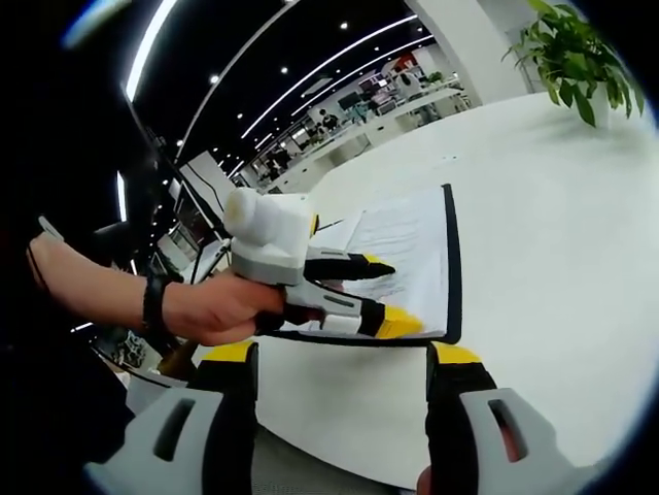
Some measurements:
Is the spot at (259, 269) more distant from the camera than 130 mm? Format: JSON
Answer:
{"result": true}
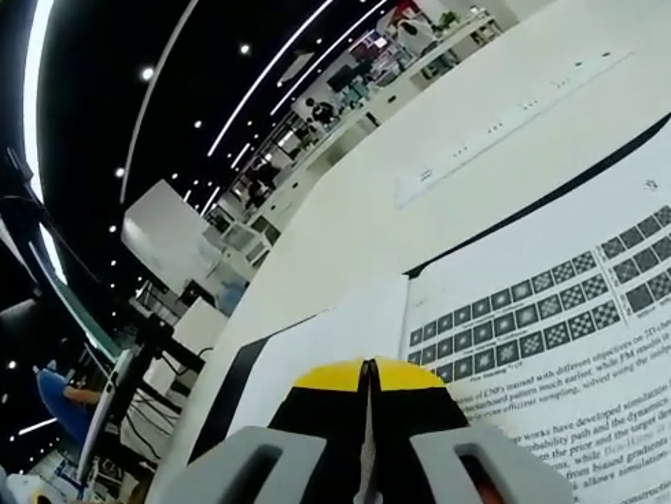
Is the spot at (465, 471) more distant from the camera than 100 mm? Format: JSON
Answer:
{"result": false}
